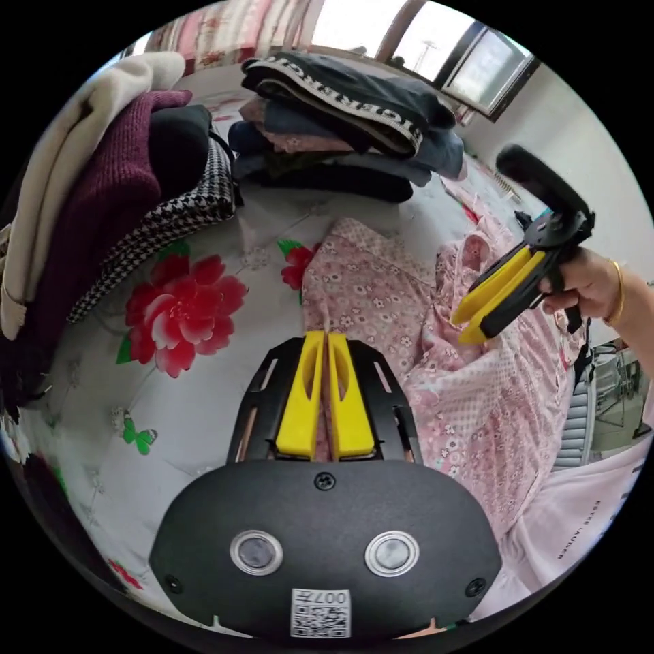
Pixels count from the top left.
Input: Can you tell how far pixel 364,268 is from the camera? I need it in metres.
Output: ~0.218m.
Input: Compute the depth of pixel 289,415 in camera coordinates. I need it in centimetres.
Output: ~7.1cm.
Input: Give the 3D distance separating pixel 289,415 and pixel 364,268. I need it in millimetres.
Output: ~192mm.
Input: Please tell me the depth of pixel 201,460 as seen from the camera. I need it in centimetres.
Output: ~12.8cm.
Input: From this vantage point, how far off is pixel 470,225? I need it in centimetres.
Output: ~34.6cm.
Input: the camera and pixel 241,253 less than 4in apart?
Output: No.
